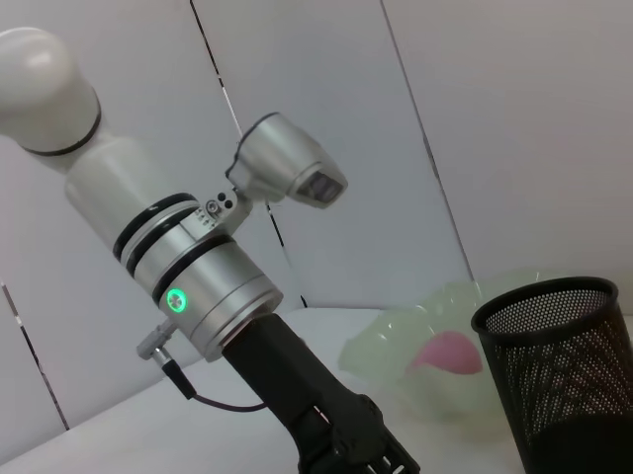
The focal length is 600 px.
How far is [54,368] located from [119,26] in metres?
0.50

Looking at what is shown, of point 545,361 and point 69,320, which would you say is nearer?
point 545,361

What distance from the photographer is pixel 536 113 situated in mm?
552

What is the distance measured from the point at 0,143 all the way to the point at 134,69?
0.21 meters

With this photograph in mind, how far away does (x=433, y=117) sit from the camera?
25.54 inches

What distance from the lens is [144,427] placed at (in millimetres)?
720

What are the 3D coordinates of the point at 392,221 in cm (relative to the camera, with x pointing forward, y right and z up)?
(76.5, 8.8, 2.1)

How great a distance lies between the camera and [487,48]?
568mm

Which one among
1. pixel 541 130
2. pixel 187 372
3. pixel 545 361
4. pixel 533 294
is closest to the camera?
pixel 545 361

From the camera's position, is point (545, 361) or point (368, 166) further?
point (368, 166)

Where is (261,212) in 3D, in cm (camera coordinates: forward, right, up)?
(99.1, -10.2, 4.3)

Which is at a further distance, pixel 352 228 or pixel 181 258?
pixel 352 228

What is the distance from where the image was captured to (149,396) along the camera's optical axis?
84.0 centimetres

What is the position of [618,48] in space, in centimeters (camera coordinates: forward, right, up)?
(47.6, 23.3, 15.0)

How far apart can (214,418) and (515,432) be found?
1.308 feet

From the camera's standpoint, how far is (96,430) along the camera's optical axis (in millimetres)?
775

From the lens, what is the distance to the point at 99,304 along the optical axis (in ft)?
2.83

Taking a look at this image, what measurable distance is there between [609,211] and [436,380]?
8.71 inches

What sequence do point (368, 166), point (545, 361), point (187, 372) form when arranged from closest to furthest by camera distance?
point (545, 361) < point (368, 166) < point (187, 372)

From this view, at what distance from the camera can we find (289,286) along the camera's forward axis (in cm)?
101.0

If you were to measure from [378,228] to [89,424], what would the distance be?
1.532 feet

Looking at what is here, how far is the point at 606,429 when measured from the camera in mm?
327
